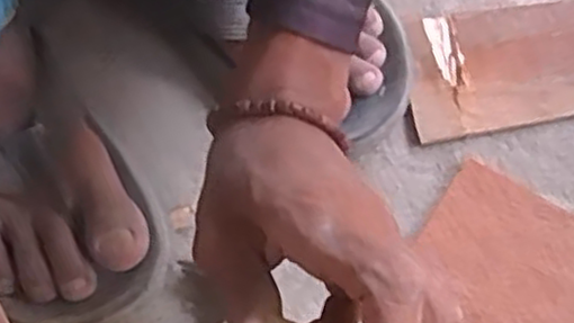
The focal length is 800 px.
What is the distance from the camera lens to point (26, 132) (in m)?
0.433

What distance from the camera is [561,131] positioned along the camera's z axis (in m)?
0.467

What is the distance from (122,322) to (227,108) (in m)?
0.164

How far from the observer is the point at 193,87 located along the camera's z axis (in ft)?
1.636

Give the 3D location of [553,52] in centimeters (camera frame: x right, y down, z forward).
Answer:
(16.4, -6.7, 47.8)

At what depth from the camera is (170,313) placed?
17.37 inches

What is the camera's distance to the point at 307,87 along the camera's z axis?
339 mm

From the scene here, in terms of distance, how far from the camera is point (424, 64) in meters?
0.487

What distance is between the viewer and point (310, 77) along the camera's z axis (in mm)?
339

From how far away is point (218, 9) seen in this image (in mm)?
459

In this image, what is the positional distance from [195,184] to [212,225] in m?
0.163

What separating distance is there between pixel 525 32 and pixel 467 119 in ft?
0.240

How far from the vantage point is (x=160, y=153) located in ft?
1.579

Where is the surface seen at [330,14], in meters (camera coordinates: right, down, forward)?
(0.019, -0.061, 0.332)

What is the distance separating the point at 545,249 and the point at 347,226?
0.676 ft

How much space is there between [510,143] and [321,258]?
0.237 metres

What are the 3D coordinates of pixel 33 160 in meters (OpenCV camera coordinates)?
(-0.130, -0.001, 0.432)
